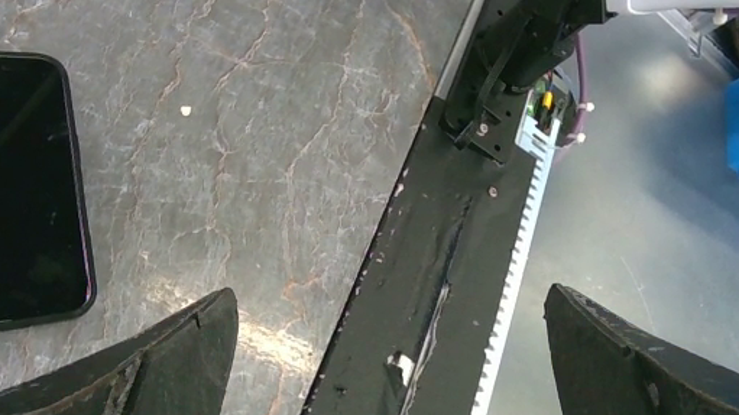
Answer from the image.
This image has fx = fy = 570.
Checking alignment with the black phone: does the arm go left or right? I'm going with left.
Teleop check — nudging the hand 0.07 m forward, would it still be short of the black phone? yep
